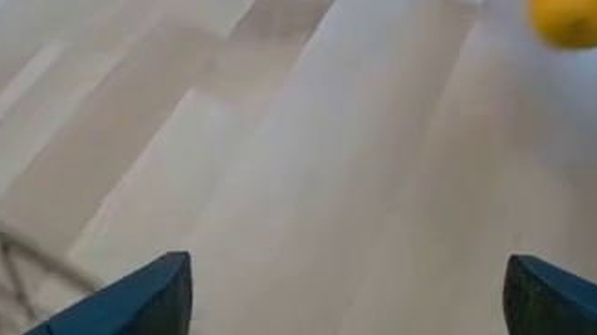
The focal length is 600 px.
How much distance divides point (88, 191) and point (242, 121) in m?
0.10

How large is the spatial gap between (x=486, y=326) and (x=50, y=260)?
22.7cm

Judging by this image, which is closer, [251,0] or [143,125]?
[143,125]

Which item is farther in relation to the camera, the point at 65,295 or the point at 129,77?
the point at 129,77

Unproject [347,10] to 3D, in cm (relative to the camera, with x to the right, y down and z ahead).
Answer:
(3.4, -11.2, 42.5)

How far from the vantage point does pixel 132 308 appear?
0.08 m

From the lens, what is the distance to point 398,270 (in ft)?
1.04

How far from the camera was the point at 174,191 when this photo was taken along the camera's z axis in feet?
1.08

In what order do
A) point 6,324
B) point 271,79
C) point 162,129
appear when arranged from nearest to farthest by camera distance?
point 6,324 < point 162,129 < point 271,79

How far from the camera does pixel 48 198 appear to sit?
318 millimetres

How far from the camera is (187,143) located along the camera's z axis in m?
0.35

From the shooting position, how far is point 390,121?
373mm

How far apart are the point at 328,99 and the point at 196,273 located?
0.14 meters

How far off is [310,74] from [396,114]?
61 mm

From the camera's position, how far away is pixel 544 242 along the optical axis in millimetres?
338

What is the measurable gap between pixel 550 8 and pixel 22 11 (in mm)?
327

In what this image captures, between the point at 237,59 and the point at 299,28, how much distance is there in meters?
0.05

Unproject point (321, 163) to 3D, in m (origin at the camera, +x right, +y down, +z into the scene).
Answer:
(0.013, -0.002, 0.351)

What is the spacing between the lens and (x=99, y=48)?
380mm

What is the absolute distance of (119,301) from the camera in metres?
0.09

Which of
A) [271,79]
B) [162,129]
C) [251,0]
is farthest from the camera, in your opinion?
[251,0]

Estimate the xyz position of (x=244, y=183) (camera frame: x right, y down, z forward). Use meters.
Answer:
(-0.031, 0.009, 0.337)
